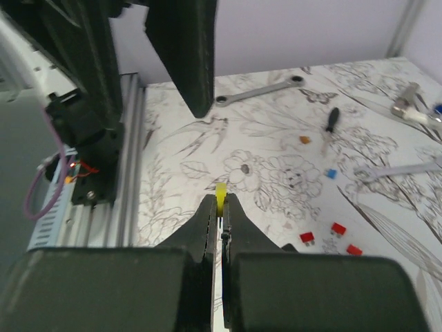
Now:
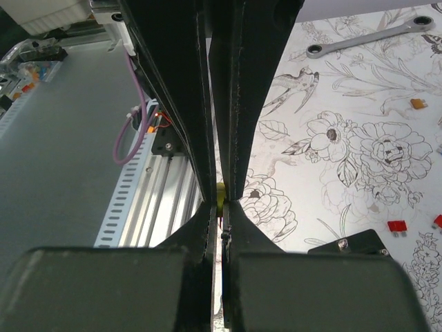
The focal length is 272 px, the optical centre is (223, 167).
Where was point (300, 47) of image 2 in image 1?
hidden
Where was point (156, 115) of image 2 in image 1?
[72, 165]
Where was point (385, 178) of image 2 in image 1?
[291, 200]
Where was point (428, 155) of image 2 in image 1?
[318, 178]
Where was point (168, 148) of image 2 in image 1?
[91, 196]
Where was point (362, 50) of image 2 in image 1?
[259, 100]
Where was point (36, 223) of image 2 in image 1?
out of view
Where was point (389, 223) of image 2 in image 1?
[300, 235]
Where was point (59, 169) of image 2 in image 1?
out of view
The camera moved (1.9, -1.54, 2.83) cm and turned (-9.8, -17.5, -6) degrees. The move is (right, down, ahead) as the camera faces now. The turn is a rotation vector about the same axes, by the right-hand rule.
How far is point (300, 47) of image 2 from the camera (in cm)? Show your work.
Same point in image 1: hidden, so can't triangulate
Depth by eye ≈ 55.6 cm
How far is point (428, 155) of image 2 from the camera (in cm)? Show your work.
Same point in image 1: (318, 178)
Lens distortion: small
With the camera's turn undone = (318, 178) rotated by (9.8, 17.5, 6) degrees = (427, 145)
Shift in y = 145 - 155 = -10 px
Pixels from centre = 145 - 167 = -22 px
Depth = (focal length * move down - pixels from centre * move ahead) / shift = (272 * (-1.54) - (-22) * 2.83) / (-10) = (-418.88 - (-62.26)) / (-10) = -356.62 / (-10) = 35.7 cm
